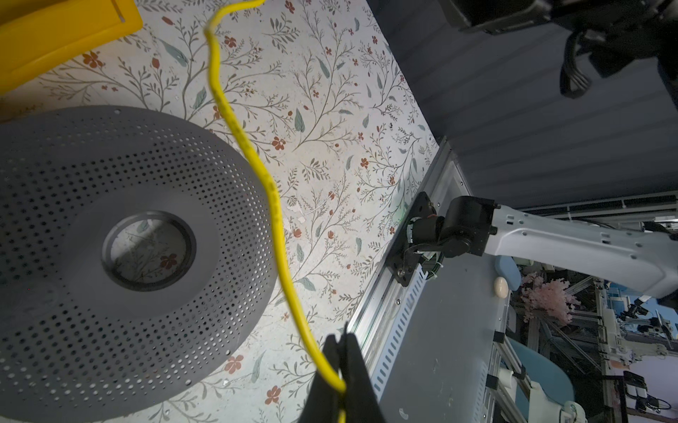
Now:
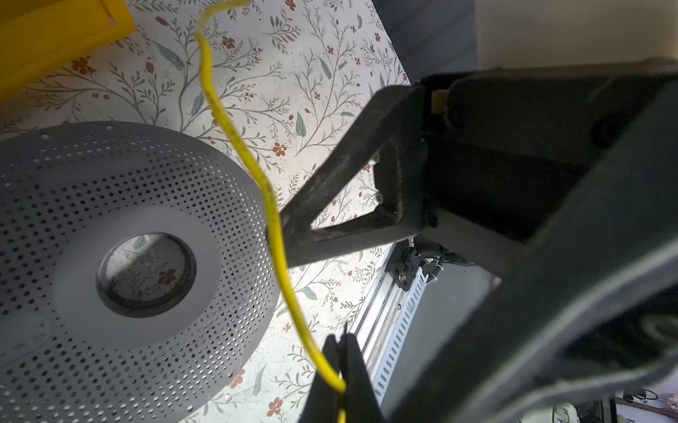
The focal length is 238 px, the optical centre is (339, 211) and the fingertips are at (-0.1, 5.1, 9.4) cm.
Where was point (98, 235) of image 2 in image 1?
[105, 210]
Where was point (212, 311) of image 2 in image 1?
[211, 290]
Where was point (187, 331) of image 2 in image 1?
[186, 307]
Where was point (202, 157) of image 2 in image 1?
[203, 143]
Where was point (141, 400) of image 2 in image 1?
[141, 370]
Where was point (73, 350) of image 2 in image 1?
[78, 318]
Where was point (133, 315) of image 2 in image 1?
[136, 289]
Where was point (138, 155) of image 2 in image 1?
[143, 138]
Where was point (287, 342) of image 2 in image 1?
[285, 331]
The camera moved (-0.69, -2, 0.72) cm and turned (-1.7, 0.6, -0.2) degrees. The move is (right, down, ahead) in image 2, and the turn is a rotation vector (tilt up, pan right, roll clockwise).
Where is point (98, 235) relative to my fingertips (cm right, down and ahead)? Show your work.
Same point in image 1: (105, 210)
Lens distortion: small
With the camera's turn undone = (105, 210) rotated by (1.7, -0.6, 0.2) degrees = (100, 202)
Shift in y = 202 - 235 = -33 px
Pixels from centre = 202 - 211 = -9 px
Depth = (focal length * move down - pixels from centre * move ahead) / shift = (238 * (-2) - (-9) * 0.72) / (-33) = (-476 - (-6.48)) / (-33) = -469.52 / (-33) = 14.2 cm
Right of the camera = (x - centre x) * depth / focal length = (98 - 339) * 14.2 / 238 = -14.4 cm
Down from the camera = (y - centre y) * depth / focal length = (235 - 211) * 14.2 / 238 = 1.4 cm
From the fingertips = (right, down, depth) - fingertips = (-14.4, 1.4, 14.2) - (-0.1, 5.1, 9.4) = (-14.3, -3.7, 4.8) cm
If I closed now, would that point be between the fingertips? no
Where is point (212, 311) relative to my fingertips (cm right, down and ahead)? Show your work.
Same point in image 1: (211, 290)
Lens distortion: small
With the camera's turn undone = (211, 290) rotated by (1.7, -0.6, 0.2) degrees = (209, 282)
Shift in y = 282 - 311 = -29 px
Pixels from centre = 282 - 211 = 71 px
Depth = (focal length * move down - pixels from centre * move ahead) / shift = (238 * (-2) - 71 * 0.72) / (-29) = (-476 - 51.12) / (-29) = -527.12 / (-29) = 18.2 cm
Right of the camera ≈ -9.7 cm
Down from the camera ≈ 7.2 cm
From the fingertips = (right, down, depth) - fingertips = (-9.7, 7.2, 18.2) - (-0.1, 5.1, 9.4) = (-9.6, 2.1, 8.8) cm
If I closed now, would that point be between the fingertips? no
